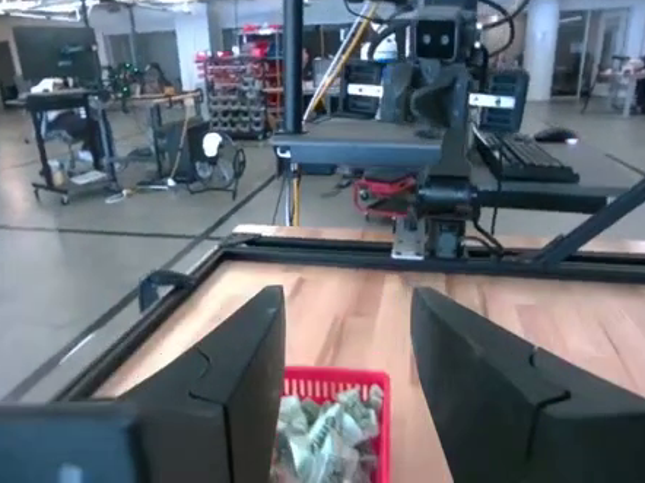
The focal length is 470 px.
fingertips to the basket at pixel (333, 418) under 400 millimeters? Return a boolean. true
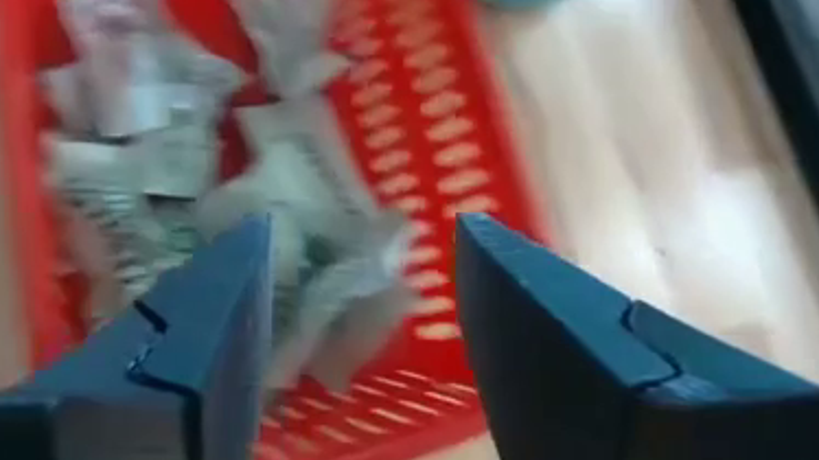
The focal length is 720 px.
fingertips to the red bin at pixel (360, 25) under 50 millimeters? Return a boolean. false
